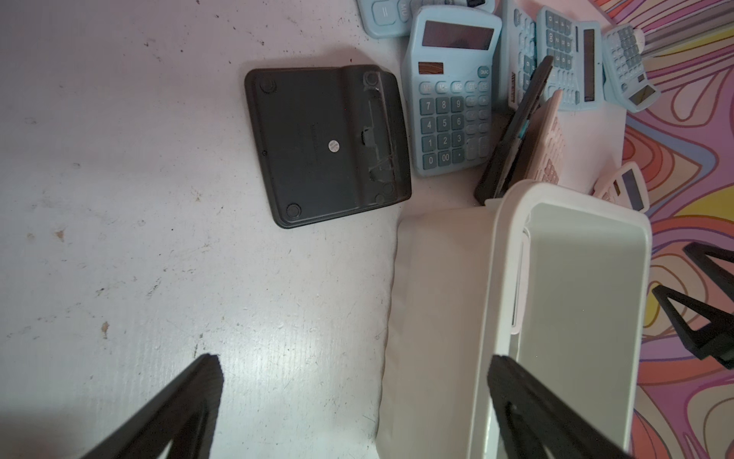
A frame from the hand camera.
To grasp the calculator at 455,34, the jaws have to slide right.
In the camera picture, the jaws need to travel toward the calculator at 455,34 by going up.
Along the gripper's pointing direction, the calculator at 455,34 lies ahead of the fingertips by twenty-five centimetres.
